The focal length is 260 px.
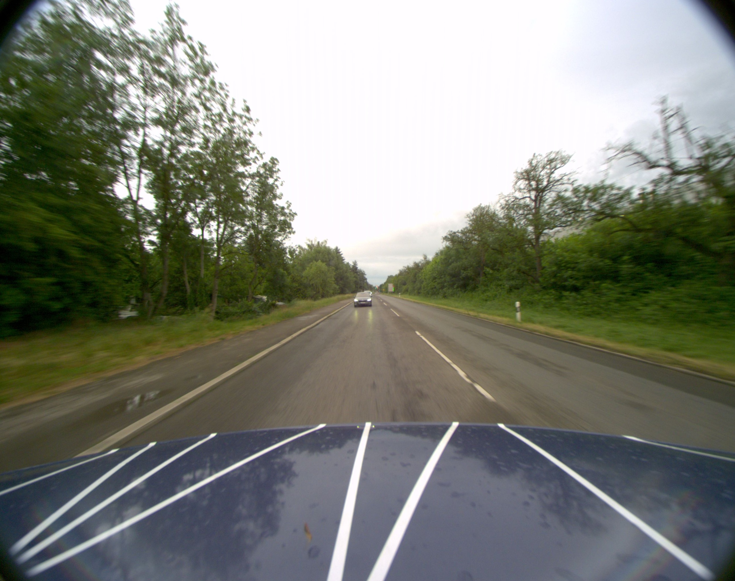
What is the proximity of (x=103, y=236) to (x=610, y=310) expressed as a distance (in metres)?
19.1

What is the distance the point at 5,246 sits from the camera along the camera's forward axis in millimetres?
5454

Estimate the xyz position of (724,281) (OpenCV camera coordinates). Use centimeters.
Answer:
(1178, -39, 855)

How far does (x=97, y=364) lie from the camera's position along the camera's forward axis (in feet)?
17.5

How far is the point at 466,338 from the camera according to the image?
9019 mm

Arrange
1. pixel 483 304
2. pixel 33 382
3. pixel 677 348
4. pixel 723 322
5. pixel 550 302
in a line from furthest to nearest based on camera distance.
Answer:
pixel 483 304, pixel 550 302, pixel 723 322, pixel 677 348, pixel 33 382

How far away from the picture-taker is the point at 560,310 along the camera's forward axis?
1403 centimetres

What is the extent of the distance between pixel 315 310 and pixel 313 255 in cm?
3721

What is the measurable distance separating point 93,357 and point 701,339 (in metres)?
15.4

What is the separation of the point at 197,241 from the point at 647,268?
3006 cm

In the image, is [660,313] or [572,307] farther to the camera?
[572,307]

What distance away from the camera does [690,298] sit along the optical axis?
8.94 meters

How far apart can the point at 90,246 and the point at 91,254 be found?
124 centimetres

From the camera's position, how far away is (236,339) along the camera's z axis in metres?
8.62

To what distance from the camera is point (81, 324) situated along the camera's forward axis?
8.81 m

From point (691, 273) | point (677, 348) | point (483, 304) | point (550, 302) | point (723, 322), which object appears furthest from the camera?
point (483, 304)

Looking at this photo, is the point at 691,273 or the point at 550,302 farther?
the point at 550,302

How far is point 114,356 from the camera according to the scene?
5.60m

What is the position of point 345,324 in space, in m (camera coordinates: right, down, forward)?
(-1.19, 1.56, 13.12)

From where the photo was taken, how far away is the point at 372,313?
63.0 feet

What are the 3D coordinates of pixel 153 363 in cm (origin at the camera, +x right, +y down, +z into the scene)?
(-479, 155, 573)

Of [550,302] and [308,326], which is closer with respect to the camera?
[308,326]

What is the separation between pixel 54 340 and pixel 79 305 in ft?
3.38
